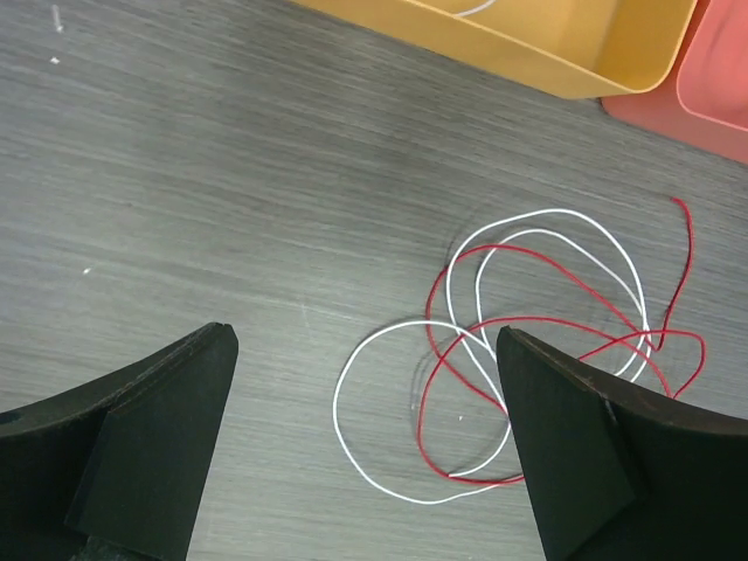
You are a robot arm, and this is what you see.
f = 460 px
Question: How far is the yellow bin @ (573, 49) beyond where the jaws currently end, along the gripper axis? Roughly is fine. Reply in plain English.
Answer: Looks like 17 centimetres.

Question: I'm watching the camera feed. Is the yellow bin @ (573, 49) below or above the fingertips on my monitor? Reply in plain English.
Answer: The yellow bin @ (573, 49) appears above the fingertips in the photo.

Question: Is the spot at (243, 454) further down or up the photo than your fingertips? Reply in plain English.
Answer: The spot at (243, 454) is further down in the photo.

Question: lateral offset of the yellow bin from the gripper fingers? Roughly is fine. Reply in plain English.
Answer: Just about 11 centimetres right.

